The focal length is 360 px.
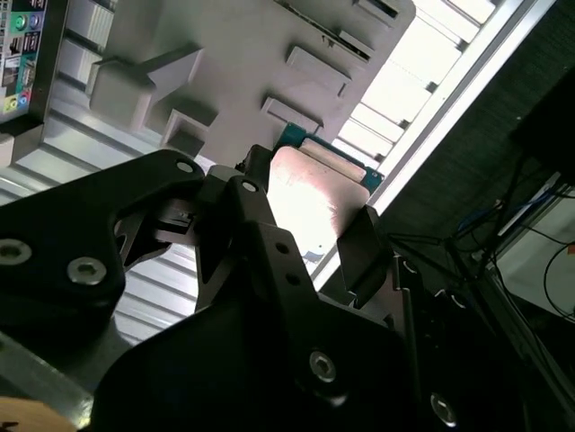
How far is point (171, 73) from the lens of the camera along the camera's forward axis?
0.25 meters

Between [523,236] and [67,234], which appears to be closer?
[67,234]

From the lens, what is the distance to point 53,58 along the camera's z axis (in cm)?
30.2

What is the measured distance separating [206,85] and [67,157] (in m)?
0.17

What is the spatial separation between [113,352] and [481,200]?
1.45 m

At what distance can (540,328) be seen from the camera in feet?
5.12

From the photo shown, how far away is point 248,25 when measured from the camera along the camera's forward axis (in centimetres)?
29.4

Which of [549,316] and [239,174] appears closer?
[239,174]

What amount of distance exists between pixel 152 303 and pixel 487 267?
1004 mm

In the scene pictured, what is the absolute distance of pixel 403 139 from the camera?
345 mm

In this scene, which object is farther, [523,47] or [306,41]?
[523,47]

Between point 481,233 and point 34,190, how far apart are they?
4.360 ft

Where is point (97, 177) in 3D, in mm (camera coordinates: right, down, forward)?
(-47, -9, 88)

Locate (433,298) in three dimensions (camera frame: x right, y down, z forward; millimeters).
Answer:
(46, 26, 110)

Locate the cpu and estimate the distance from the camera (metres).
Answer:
[312, 201], 0.147 metres

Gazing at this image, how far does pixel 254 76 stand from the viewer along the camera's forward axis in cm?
31.5

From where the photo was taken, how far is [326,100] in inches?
12.67

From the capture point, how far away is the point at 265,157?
0.14m
